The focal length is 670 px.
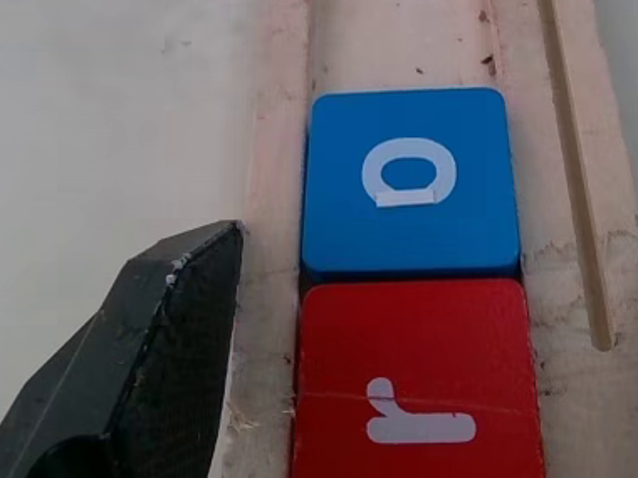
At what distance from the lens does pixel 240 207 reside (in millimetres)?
110

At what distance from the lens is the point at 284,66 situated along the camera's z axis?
117 mm

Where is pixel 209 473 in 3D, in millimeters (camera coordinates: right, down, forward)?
(-15, 32, 95)

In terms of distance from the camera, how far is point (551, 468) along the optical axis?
0.281 ft

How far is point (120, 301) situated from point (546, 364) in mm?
56

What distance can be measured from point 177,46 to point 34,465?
8.6 centimetres

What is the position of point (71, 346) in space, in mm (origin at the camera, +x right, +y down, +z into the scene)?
(-25, 11, 71)

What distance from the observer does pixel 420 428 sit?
8.6cm

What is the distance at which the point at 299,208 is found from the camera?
0.105 meters

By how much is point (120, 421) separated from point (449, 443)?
0.042 m

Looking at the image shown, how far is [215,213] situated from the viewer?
111 mm

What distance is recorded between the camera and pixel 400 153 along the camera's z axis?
0.102m

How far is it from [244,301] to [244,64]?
47mm

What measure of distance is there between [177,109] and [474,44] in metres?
0.055

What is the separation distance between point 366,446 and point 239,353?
23 millimetres

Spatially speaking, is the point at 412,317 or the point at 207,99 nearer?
the point at 412,317

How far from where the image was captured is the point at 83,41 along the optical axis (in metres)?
0.130

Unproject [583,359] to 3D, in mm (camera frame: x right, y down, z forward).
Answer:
(37, 17, 90)

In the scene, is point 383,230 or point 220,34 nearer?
point 383,230

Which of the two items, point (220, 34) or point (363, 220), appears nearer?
point (363, 220)

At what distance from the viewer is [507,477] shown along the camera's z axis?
8.2cm
